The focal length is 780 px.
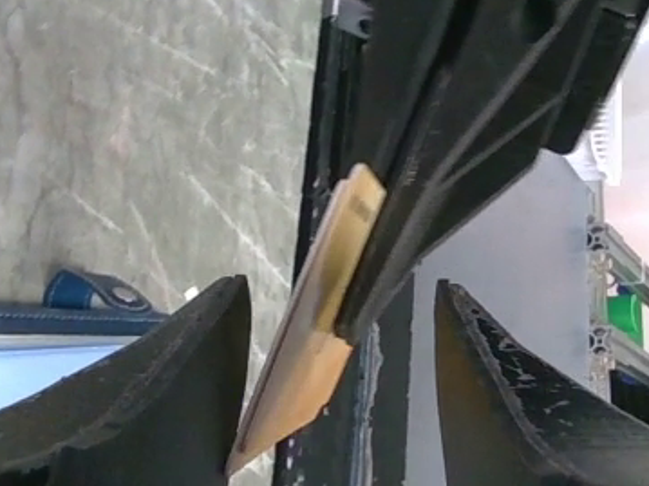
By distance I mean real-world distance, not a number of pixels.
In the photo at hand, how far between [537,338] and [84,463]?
70.5 centimetres

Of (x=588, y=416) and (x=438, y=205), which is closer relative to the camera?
(x=588, y=416)

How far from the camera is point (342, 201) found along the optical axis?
16.9 centimetres

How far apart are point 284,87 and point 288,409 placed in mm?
306

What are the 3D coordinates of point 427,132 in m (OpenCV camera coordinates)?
(0.022, -0.023, 0.162)

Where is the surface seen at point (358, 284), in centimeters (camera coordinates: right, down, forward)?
(0.8, 0.9, 17.1)

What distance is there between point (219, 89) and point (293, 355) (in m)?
0.263

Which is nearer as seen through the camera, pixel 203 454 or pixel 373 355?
pixel 203 454

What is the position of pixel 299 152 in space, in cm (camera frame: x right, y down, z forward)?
(-1.4, -5.3, 46.0)

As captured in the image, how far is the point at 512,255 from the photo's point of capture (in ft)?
2.310

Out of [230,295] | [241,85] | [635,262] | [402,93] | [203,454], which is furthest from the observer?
[635,262]

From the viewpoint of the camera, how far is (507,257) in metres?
0.694

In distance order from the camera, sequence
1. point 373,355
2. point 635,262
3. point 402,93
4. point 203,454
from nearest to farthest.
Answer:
point 203,454 < point 402,93 < point 373,355 < point 635,262

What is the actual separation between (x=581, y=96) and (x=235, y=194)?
24.5 cm

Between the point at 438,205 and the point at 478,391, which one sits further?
the point at 438,205

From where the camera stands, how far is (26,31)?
320mm

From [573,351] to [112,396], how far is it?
782 mm

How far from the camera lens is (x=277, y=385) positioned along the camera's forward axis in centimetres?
17.6

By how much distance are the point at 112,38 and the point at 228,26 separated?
0.270 feet

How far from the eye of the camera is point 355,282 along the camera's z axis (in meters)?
0.173

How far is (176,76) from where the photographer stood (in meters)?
0.387

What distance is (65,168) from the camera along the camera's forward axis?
330mm

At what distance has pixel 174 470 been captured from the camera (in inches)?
3.61
